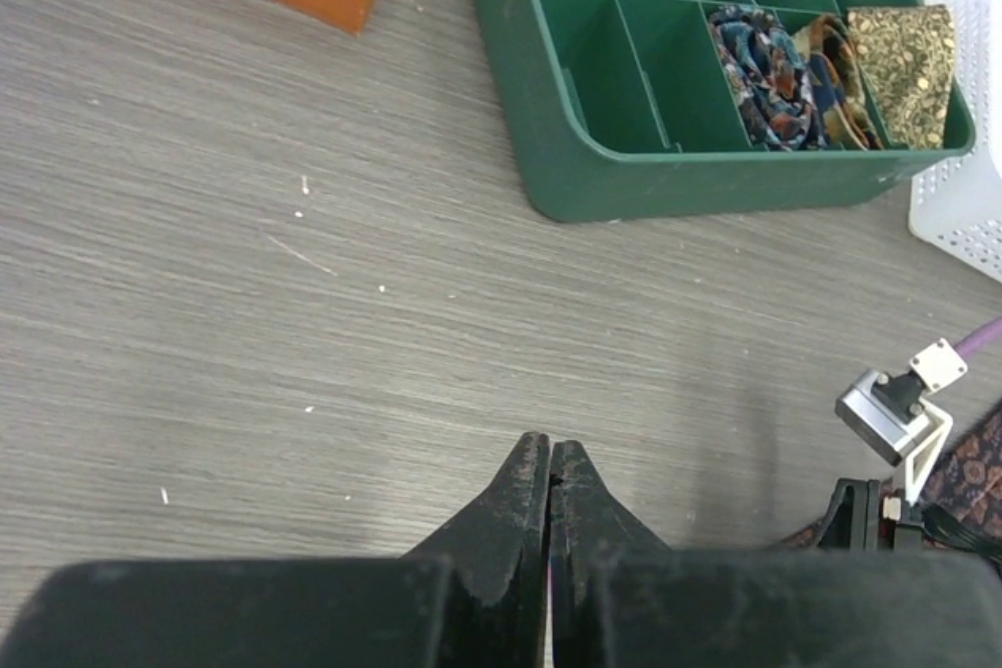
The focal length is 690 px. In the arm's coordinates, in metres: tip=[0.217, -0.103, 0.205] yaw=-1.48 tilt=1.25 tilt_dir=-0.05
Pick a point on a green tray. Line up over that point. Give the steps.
Green tray: at (649, 133)
Where the gripper would land: (391, 544)
Gap right in the picture: about 0.108 m
Gap up in the picture: about 0.214 m
Picture right, in the arm's axes = (cos(yaw), sin(yaw)) = (cos(-1.48), sin(-1.48)) = (0.091, -0.996)
Picture up, in the arm's axes = (-sin(yaw), cos(yaw)) = (0.996, 0.091)
Move = gap right * picture right + gap up * picture up = 0.108 * (0.091, -0.996) + 0.214 * (0.996, 0.091) = (0.223, -0.088) m
Goal = tip + move = (0.217, -0.103) + (0.223, -0.088) = (0.440, -0.191) m
Distance to move = sqrt(0.223^2 + (-0.088)^2) = 0.240 m
Lined up already (within 0.02 m)? 0.240 >= 0.02, so no
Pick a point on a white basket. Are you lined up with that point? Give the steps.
White basket: at (980, 212)
Where the gripper would land: (391, 544)
Gap right in the picture: about 0.361 m
Gap up in the picture: about 0.225 m
Picture right, in the arm's axes = (cos(yaw), sin(yaw)) = (cos(-1.48), sin(-1.48)) = (0.091, -0.996)
Picture up, in the arm's axes = (-sin(yaw), cos(yaw)) = (0.996, 0.091)
Move = gap right * picture right + gap up * picture up = 0.361 * (0.091, -0.996) + 0.225 * (0.996, 0.091) = (0.257, -0.339) m
Goal = tip + move = (0.217, -0.103) + (0.257, -0.339) = (0.474, -0.442) m
Distance to move = sqrt(0.257^2 + (-0.339)^2) = 0.425 m
Lined up (within 0.02 m)? 0.425 >= 0.02, so no
